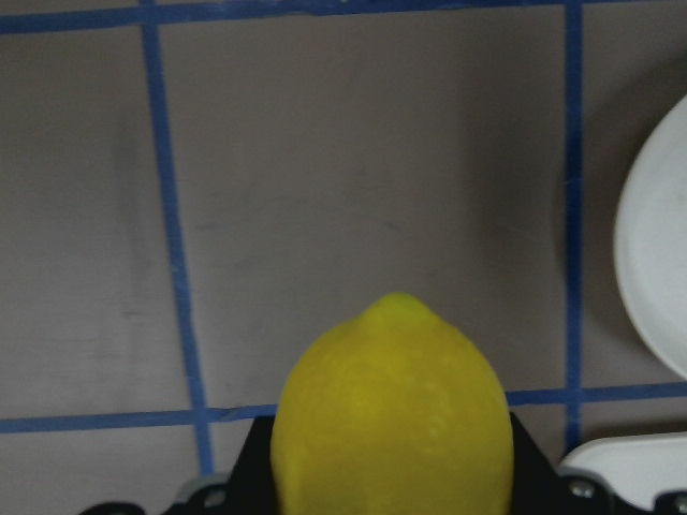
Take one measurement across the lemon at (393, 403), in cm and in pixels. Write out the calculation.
True size ≈ 6.1 cm
Endpoints: (279, 403), (506, 403)
Size in the image = 506 - 279 = 227 px
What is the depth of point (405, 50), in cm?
27.9
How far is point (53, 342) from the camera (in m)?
0.308
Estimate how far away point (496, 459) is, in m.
0.121
